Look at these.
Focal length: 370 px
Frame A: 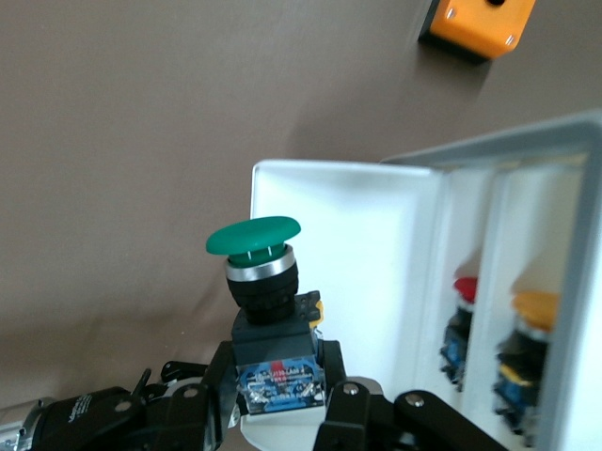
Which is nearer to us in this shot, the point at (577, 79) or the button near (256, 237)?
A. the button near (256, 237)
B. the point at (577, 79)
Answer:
A. the button near (256, 237)
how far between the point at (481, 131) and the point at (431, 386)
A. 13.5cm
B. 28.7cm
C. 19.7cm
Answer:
B. 28.7cm
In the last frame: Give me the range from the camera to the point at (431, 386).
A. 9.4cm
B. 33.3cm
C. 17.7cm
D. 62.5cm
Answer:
B. 33.3cm
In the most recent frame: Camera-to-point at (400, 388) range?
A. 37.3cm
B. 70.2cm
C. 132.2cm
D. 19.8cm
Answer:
A. 37.3cm
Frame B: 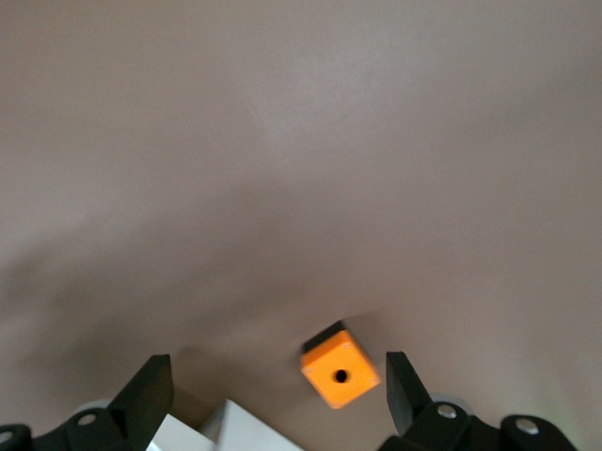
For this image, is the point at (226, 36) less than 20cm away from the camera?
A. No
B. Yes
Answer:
A. No
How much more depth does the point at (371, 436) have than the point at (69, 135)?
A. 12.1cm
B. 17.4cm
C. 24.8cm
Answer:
A. 12.1cm
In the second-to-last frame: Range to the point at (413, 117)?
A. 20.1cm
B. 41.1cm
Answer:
B. 41.1cm
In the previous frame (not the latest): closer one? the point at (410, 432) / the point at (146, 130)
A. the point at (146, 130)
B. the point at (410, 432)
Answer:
B. the point at (410, 432)
